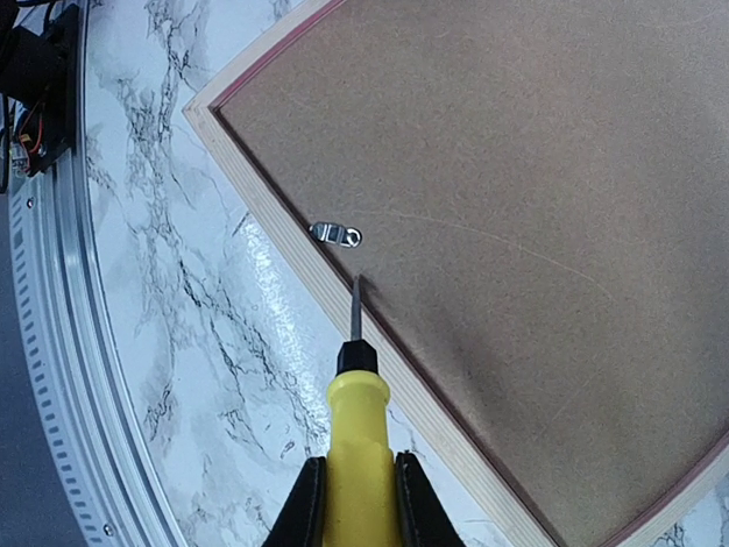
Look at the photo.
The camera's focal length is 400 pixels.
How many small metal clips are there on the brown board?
One

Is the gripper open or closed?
Closed

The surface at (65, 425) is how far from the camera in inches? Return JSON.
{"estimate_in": 9.1}

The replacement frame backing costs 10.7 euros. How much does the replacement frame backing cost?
10.7 euros

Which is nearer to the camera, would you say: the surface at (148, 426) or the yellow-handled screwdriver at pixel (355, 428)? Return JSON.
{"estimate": "yellow-handled screwdriver at pixel (355, 428)"}

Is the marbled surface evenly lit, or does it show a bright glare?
It shows a bright glare

